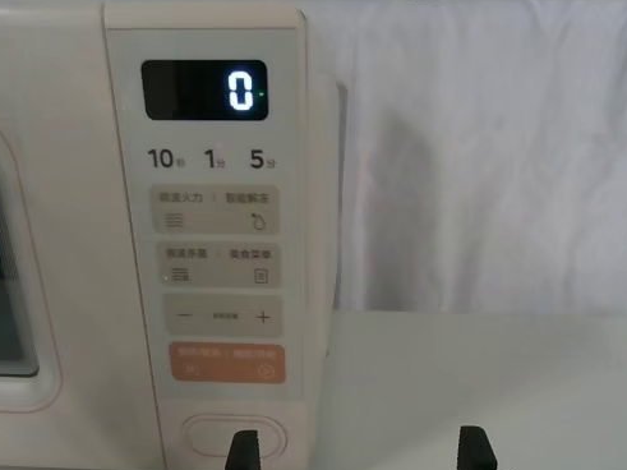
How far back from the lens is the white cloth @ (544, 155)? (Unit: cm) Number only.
54.1
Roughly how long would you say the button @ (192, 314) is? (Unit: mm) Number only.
58
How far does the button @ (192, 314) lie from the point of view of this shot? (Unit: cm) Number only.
24.7
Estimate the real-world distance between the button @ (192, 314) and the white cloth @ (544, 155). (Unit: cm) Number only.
44.4
